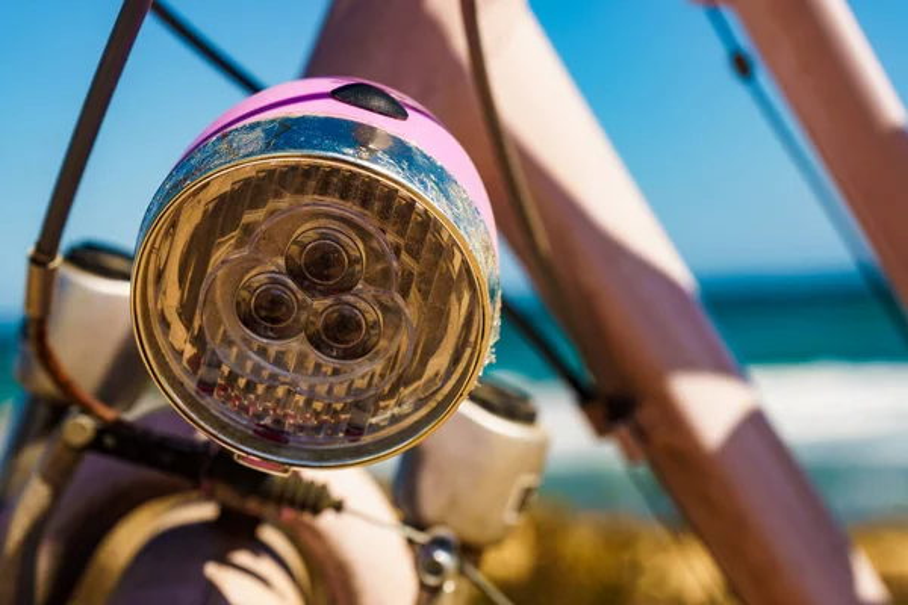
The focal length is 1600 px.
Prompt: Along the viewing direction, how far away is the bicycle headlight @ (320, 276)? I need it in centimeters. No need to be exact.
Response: 33 cm.

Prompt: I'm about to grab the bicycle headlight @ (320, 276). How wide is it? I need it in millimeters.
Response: 75 mm.

